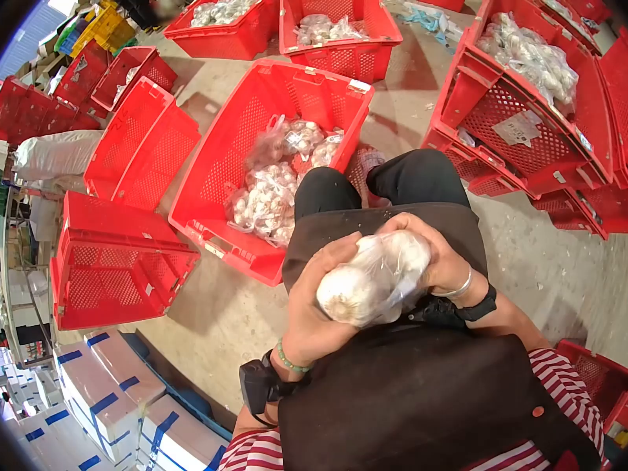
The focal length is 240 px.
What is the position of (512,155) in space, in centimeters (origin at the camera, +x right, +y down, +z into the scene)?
(54.2, -22.4, 46.6)

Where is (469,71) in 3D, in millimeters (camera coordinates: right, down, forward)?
(293, -316, 306)

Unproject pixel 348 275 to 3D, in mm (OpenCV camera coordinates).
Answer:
(30, 34, 206)

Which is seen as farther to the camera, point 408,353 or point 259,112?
point 259,112

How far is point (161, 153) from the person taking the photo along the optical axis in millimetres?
839

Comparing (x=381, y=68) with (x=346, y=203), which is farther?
(x=381, y=68)

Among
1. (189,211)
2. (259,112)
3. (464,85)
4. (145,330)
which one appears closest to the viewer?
(464,85)

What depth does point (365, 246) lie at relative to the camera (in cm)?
23.0

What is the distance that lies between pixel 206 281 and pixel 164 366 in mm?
609

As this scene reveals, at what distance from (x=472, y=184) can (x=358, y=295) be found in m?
0.847

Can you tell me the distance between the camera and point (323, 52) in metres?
0.652

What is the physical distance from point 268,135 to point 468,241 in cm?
75.4

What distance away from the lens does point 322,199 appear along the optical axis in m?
0.422

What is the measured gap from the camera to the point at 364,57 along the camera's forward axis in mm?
689

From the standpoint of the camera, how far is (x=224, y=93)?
985 millimetres

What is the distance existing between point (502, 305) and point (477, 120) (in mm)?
484

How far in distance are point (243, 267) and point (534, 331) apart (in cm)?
63.5

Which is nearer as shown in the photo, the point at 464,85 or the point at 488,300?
the point at 488,300

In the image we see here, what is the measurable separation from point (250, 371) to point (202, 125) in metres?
1.131

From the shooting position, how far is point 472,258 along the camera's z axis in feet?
1.189

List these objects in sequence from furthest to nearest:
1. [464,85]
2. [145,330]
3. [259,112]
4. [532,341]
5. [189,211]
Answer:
[145,330], [259,112], [189,211], [464,85], [532,341]

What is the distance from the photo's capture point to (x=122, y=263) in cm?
91.0

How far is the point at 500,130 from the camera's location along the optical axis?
419 mm
